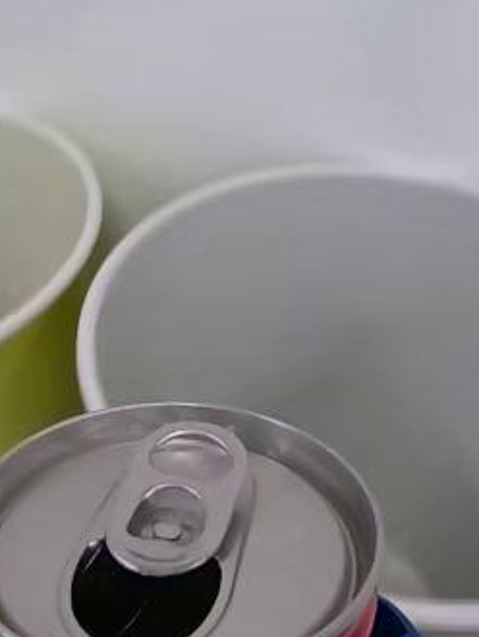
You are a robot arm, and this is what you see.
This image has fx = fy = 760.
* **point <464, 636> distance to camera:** 19.8 cm
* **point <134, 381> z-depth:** 29.9 cm
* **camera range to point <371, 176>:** 32.8 cm
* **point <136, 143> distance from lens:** 34.6 cm
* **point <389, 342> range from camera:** 37.6 cm
